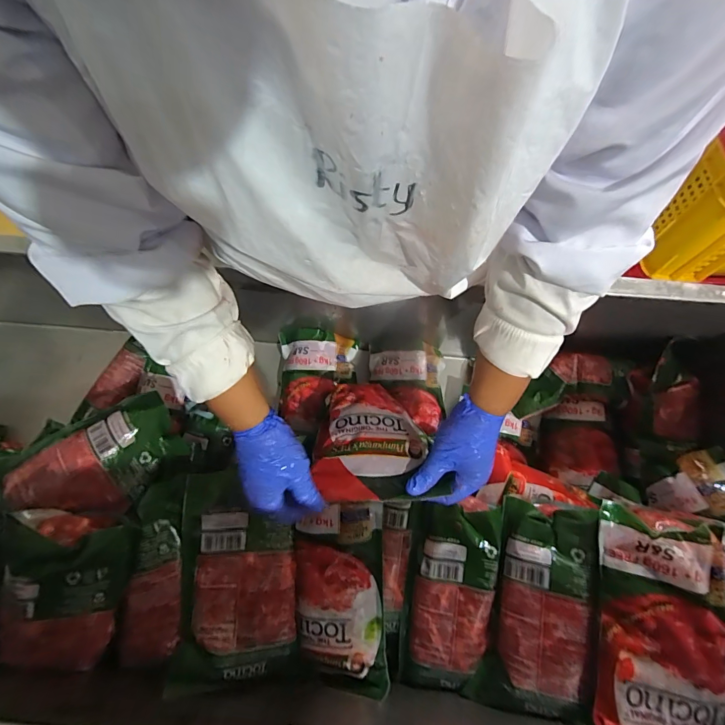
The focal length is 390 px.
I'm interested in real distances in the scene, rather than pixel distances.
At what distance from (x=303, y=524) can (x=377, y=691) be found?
0.661 ft

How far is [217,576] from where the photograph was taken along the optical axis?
43.6 centimetres

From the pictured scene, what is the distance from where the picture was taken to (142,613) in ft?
1.402

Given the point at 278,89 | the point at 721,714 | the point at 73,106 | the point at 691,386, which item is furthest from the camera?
the point at 691,386

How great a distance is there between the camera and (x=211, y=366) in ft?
1.096

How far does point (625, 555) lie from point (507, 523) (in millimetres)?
115

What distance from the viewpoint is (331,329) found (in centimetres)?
62.9

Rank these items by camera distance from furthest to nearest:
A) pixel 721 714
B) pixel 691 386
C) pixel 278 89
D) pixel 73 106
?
pixel 691 386 > pixel 721 714 > pixel 73 106 > pixel 278 89

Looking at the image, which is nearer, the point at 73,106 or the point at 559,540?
the point at 73,106

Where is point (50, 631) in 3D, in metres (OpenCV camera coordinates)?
(-0.321, 0.276, 0.398)

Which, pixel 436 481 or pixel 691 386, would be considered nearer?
pixel 436 481

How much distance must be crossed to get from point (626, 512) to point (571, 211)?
1.094 feet

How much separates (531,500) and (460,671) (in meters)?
0.211

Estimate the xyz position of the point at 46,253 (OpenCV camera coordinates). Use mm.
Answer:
(-234, -81, 286)

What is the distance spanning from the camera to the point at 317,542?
44.5 centimetres

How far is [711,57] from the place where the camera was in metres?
0.182

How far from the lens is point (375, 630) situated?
448 millimetres

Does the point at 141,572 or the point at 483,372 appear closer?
the point at 483,372

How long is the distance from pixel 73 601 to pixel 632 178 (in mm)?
613

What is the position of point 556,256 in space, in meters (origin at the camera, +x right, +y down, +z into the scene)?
(0.144, -0.079, 0.287)

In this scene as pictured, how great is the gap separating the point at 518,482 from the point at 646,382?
0.256 metres

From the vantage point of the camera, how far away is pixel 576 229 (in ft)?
0.894

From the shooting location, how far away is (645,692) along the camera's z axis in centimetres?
36.8
